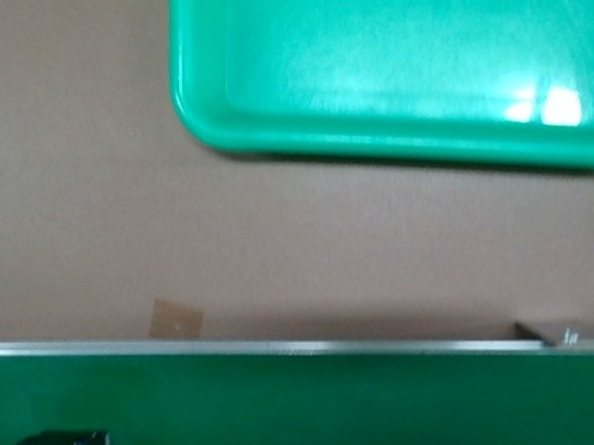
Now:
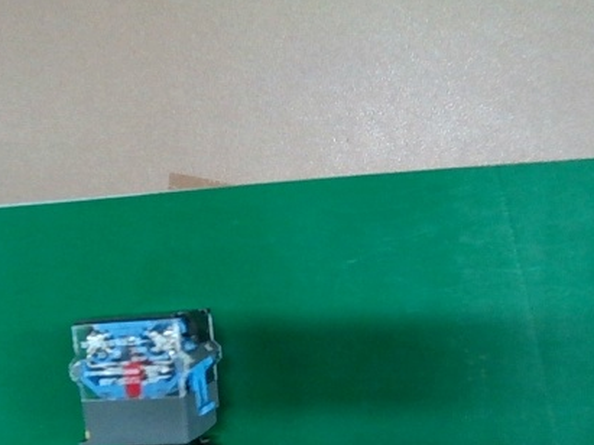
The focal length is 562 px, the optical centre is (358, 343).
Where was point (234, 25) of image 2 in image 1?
[207, 192]
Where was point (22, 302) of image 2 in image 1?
[39, 423]
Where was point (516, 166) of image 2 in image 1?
[398, 354]
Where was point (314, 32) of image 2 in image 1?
[269, 202]
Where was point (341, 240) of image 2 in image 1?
[275, 396]
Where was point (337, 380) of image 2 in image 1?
out of view
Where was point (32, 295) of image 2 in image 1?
[47, 418]
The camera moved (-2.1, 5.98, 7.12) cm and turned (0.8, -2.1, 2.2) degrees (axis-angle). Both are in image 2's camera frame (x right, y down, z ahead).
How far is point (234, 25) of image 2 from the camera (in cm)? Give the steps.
Match in image 1: (207, 192)
Lens distortion: small
Corrected for the turn = (207, 192) rotated by (-0.8, 2.1, -2.2) degrees = (224, 207)
Disparity in y = 207 − 25 = 182 px
Pixels from centre = 207 − 343 = -136 px
Depth = (focal length × move down − pixels from centre × move ahead) ÷ disparity = (562 × 5.98 − (-136) × 7.12) ÷ 182 = (3360.76 − (-968.32)) ÷ 182 = 4329.08 ÷ 182 = 23.8 cm
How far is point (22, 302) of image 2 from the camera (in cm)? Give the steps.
Match in image 1: (39, 423)
Lens distortion: small
Corrected for the turn = (39, 423) rotated by (-0.8, 2.1, -2.2) degrees = (68, 441)
Disparity in y = 441 − 302 = 139 px
Pixels from centre = 441 − 343 = 98 px
Depth = (focal length × move down − pixels from centre × move ahead) ÷ disparity = (562 × 5.98 − 98 × 7.12) ÷ 139 = (3360.76 − 697.76) ÷ 139 = 2663 ÷ 139 = 19.2 cm
